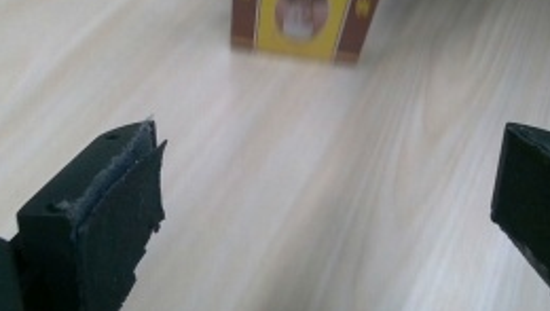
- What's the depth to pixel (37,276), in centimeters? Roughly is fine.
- 7 cm
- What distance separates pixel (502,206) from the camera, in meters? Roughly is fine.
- 0.09 m
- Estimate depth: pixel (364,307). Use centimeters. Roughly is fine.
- 16 cm
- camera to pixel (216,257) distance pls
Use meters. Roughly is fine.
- 0.16 m
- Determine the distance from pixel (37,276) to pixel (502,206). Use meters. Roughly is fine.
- 0.08 m
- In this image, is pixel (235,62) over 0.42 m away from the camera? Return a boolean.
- False
